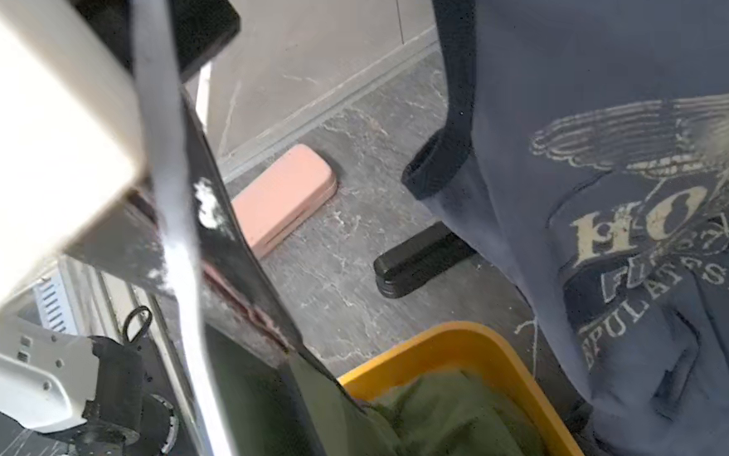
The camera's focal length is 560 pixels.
Taking depth into account, what's the distance between the spot at pixel [625, 46] and the spot at pixel [319, 38]?
Options: 96 cm | 56 cm
56 cm
In this image, is the spot at pixel [319, 38] over 50 cm away from the camera?
Options: No | Yes
Yes
At what distance from the camera does the spot at pixel [625, 46] appear?
Options: 38 cm | 62 cm | 24 cm
24 cm
Let me check the distance from the spot at pixel [644, 362] to the spot at pixel [359, 380].
Options: 14 cm | 34 cm | 54 cm | 22 cm
22 cm
